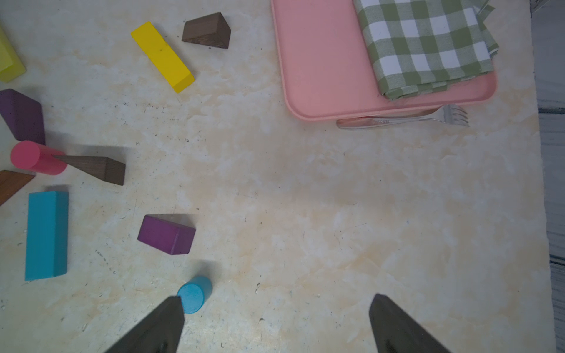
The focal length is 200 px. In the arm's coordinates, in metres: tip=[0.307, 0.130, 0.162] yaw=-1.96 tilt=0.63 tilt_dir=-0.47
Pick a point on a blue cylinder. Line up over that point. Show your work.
Blue cylinder: at (194, 294)
Spot straight below the gripper: (273, 252)
Gap right in the picture ≈ -0.082 m
Gap up in the picture ≈ -0.035 m
Picture right, in the arm's axes = (cos(yaw), sin(yaw)) = (cos(-1.96), sin(-1.96)) = (-0.379, -0.925)
Picture up, in the arm's axes = (-sin(yaw), cos(yaw)) = (0.925, -0.379)
Move = gap right × picture right + gap up × picture up = -0.082 × (-0.379, -0.925) + (-0.035) × (0.925, -0.379) = (-0.001, 0.089) m
New position = tip + move = (0.307, 0.130) + (-0.001, 0.089) = (0.306, 0.219) m
Distance to move = √((-0.001)² + 0.089²) = 0.089 m
Lined up before the move (within 0.02 m)? 0.089 ≥ 0.02, so no
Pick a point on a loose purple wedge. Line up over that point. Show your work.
Loose purple wedge: at (166, 234)
Spot straight below the gripper: (273, 252)
Gap right in the picture ≈ -0.120 m
Gap up in the picture ≈ 0.022 m
Picture right, in the arm's axes = (cos(yaw), sin(yaw)) = (cos(-1.96), sin(-1.96)) = (-0.379, -0.925)
Picture up, in the arm's axes = (-sin(yaw), cos(yaw)) = (0.925, -0.379)
Move = gap right × picture right + gap up × picture up = -0.120 × (-0.379, -0.925) + 0.022 × (0.925, -0.379) = (0.066, 0.103) m
New position = tip + move = (0.307, 0.130) + (0.066, 0.103) = (0.373, 0.233) m
Distance to move = √(0.066² + 0.103²) = 0.122 m
Lined up before the move (within 0.02 m)? 0.122 ≥ 0.02, so no
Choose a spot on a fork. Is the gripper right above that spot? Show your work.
Fork: at (406, 119)
Spot straight below the gripper: (273, 252)
Gap right in the picture ≈ 0.181 m
Gap up in the picture ≈ 0.165 m
Picture right, in the arm's axes = (cos(yaw), sin(yaw)) = (cos(-1.96), sin(-1.96)) = (-0.379, -0.925)
Picture up, in the arm's axes = (-sin(yaw), cos(yaw)) = (0.925, -0.379)
Move = gap right × picture right + gap up × picture up = 0.181 × (-0.379, -0.925) + 0.165 × (0.925, -0.379) = (0.084, -0.230) m
New position = tip + move = (0.307, 0.130) + (0.084, -0.230) = (0.391, -0.100) m
Distance to move = √(0.084² + (-0.230)²) = 0.245 m
Lined up (within 0.02 m)? 0.245 ≥ 0.02, so no
